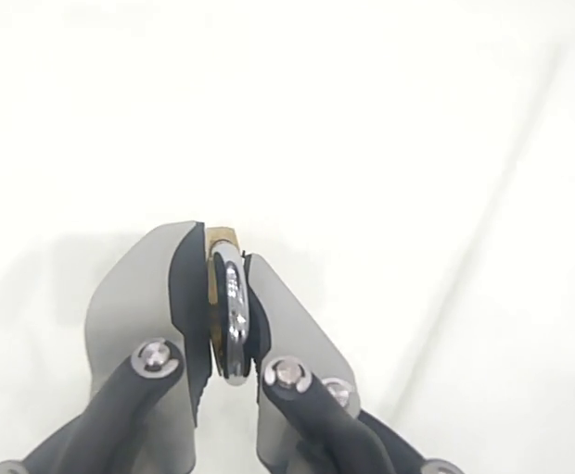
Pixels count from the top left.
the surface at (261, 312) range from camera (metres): 0.11
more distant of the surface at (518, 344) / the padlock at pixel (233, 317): surface at (518, 344)
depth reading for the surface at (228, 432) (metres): 0.18
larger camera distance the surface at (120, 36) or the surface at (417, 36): surface at (417, 36)
